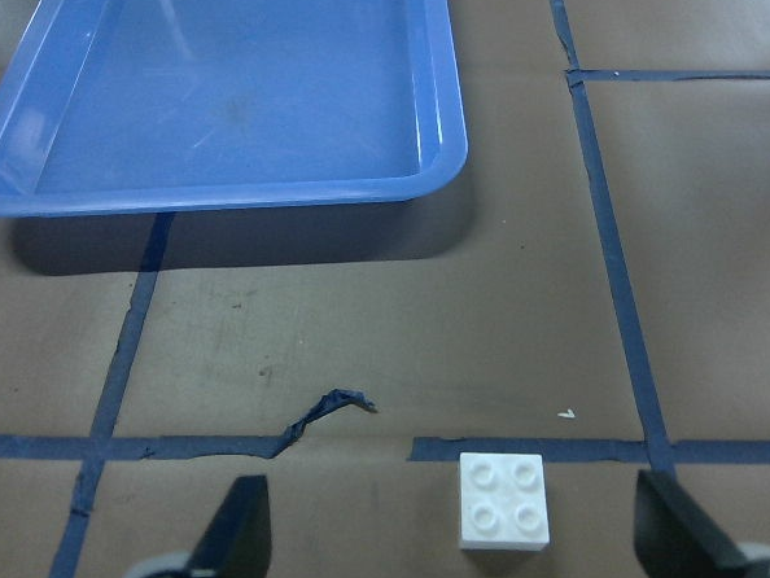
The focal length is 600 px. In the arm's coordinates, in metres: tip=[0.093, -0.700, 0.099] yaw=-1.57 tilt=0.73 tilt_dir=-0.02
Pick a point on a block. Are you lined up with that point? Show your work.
Block: at (503, 516)
Spot straight below the gripper: (436, 555)
Error right in the image ≈ 0.024 m
Error up in the image ≈ 0.009 m
Image right, in the arm's axes = (cos(yaw), sin(yaw)) = (cos(-1.57), sin(-1.57)) = (0.001, -1.000)
Image up, in the arm's axes = (-sin(yaw), cos(yaw)) = (1.000, 0.001)
Move = error right × image right + error up × image up = 0.024 × (0.001, -1.000) + 0.009 × (1.000, 0.001) = (0.009, -0.024) m
Goal = tip + move = (0.093, -0.700) + (0.009, -0.024) = (0.102, -0.724) m
Length of the move = √(0.009² + (-0.024)²) = 0.026 m
Lined up (within 0.02 m)? 0.026 ≥ 0.02, so no
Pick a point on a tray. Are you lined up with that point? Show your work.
Tray: at (170, 83)
Spot straight below the gripper: (436, 555)
Error right in the image ≈ -0.159 m
Error up in the image ≈ 0.282 m
Image right, in the arm's axes = (cos(yaw), sin(yaw)) = (cos(-1.57), sin(-1.57)) = (0.001, -1.000)
Image up, in the arm's axes = (-sin(yaw), cos(yaw)) = (1.000, 0.001)
Move = error right × image right + error up × image up = -0.159 × (0.001, -1.000) + 0.282 × (1.000, 0.001) = (0.282, 0.159) m
Goal = tip + move = (0.093, -0.700) + (0.282, 0.159) = (0.375, -0.541) m
Length of the move = √(0.282² + 0.159²) = 0.324 m
Lined up (within 0.02 m)? 0.324 ≥ 0.02, so no
